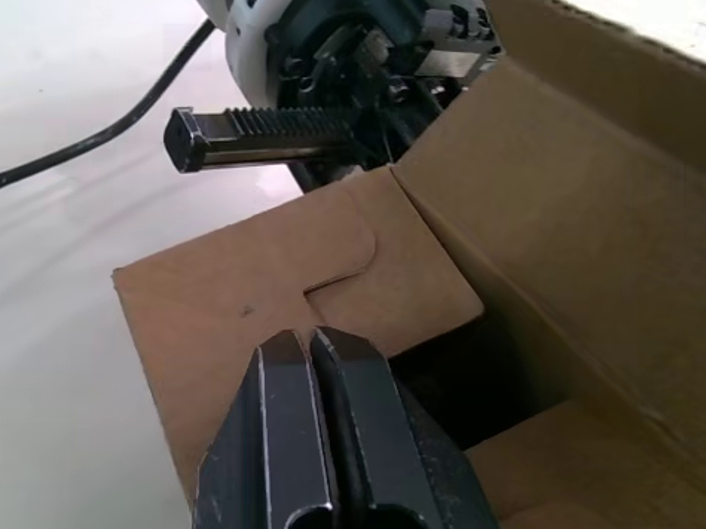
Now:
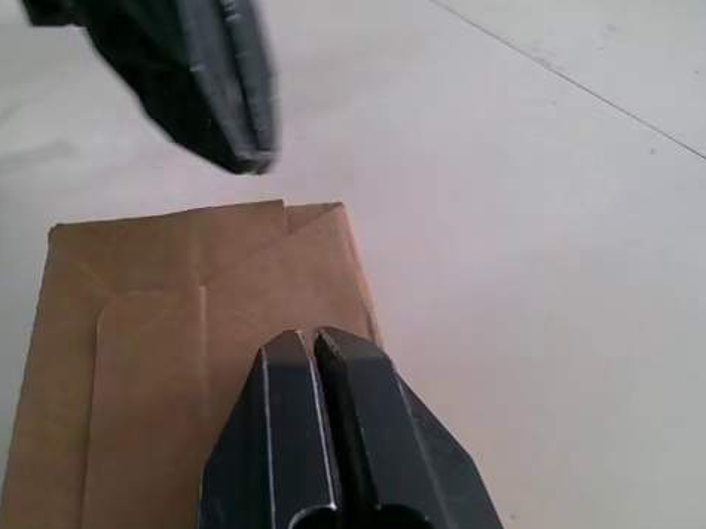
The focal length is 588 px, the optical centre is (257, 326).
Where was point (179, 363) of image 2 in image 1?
hidden
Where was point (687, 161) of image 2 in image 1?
out of view
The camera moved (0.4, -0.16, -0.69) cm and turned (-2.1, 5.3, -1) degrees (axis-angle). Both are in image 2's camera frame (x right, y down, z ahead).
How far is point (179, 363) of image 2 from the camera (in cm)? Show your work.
In image 1: hidden, so can't triangulate
Estimated depth ≈ 10.9 cm
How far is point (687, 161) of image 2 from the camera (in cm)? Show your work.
In image 1: out of view, so can't triangulate
Estimated depth ≈ 23.2 cm
